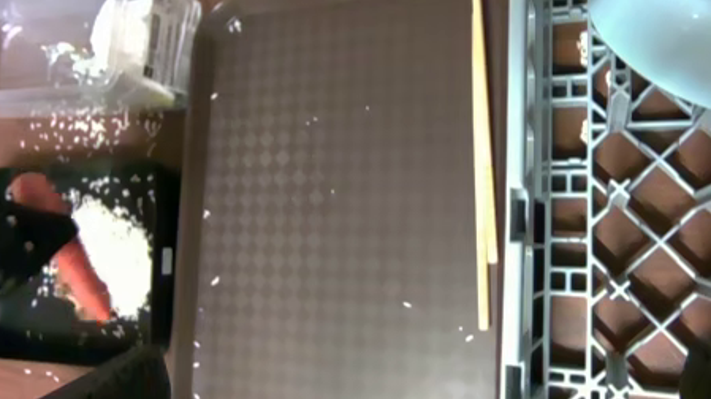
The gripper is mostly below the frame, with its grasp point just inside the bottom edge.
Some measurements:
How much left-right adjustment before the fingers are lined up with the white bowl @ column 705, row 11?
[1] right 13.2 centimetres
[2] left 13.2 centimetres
1
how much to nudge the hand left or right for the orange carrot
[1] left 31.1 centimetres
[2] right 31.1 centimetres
1
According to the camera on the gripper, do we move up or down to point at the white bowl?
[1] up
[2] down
1
